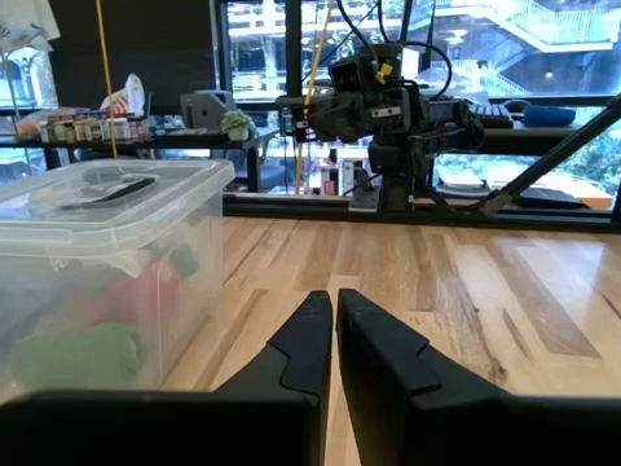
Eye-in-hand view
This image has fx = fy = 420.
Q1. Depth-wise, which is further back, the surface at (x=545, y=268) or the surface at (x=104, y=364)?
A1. the surface at (x=545, y=268)

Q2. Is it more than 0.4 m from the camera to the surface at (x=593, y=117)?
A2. yes

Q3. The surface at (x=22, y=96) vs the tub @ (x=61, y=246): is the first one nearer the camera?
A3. no

